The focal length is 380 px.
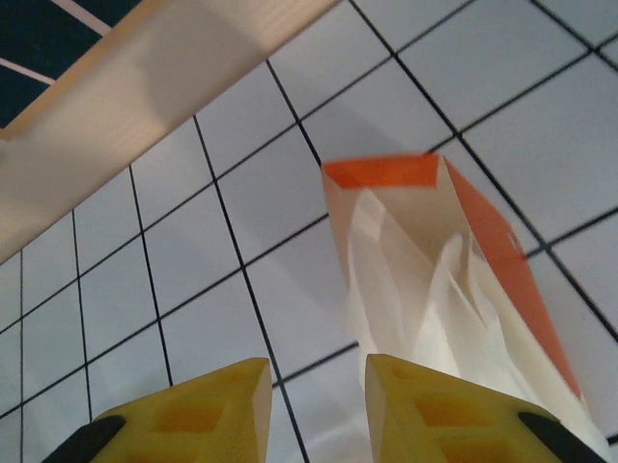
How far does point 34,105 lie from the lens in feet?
1.17

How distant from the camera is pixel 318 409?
26.2 cm

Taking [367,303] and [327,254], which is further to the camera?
[327,254]

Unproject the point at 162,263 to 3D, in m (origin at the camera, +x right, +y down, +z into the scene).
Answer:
(-0.142, 0.028, 0.371)

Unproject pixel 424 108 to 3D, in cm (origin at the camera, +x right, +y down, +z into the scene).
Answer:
(9.0, -9.9, 29.6)

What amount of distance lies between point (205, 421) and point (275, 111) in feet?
1.09

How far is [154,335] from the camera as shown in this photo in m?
0.35

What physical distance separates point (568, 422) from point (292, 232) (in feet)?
0.72

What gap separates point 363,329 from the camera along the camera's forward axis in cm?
14.6

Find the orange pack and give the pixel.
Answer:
[503,260]

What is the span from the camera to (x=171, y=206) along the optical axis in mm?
389

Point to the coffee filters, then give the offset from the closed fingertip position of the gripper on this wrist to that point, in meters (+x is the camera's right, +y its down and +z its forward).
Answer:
(415, 280), offset (0.037, -0.018, 0.046)

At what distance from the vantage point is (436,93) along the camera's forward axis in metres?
0.30

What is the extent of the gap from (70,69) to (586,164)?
41.6 centimetres

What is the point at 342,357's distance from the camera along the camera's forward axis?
265 mm

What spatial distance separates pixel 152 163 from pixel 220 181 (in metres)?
0.11

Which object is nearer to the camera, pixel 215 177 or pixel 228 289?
pixel 228 289

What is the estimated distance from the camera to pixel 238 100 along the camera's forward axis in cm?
39.3

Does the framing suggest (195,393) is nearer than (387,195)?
Yes
